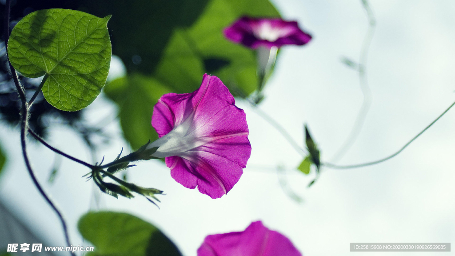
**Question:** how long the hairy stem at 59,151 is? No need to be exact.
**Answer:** About 3 centimeters

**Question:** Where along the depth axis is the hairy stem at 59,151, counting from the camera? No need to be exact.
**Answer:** About 14 centimeters

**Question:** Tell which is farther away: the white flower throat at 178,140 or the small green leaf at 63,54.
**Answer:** The white flower throat

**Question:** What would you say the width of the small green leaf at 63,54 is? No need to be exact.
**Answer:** About 5 centimeters

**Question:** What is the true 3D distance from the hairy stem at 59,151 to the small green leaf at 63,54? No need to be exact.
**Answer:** About 5 centimeters

